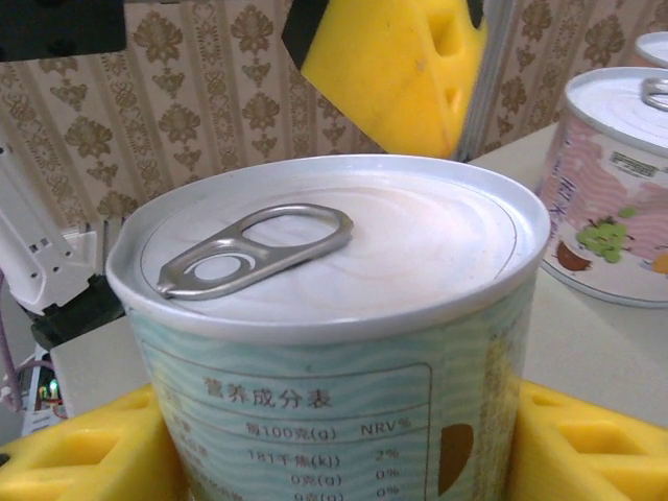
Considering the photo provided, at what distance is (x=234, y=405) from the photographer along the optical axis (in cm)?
4.9

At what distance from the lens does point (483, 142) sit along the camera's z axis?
35.85 inches

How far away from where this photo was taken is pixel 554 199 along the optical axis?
0.152 metres

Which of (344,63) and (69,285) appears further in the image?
(69,285)

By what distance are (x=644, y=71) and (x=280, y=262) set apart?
0.182 metres

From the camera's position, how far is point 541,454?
0.061 m

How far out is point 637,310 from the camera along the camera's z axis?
0.149m

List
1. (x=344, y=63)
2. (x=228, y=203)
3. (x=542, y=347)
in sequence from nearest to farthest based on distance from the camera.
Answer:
(x=228, y=203)
(x=344, y=63)
(x=542, y=347)

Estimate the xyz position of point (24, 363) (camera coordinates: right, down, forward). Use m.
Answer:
(-0.400, 0.145, 0.515)

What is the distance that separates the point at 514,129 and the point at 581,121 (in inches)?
30.15

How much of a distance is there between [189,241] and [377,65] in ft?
0.226

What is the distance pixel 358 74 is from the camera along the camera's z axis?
0.112 metres

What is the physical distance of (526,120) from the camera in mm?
786

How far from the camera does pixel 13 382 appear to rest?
48.4cm

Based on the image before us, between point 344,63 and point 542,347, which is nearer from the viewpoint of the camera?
point 344,63

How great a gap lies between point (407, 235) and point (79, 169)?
755mm

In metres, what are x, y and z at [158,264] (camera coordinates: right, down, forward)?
(-0.029, 0.002, 0.065)

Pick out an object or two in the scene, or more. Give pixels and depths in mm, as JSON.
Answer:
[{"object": "pink-labelled can", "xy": [616, 198], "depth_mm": 131}]
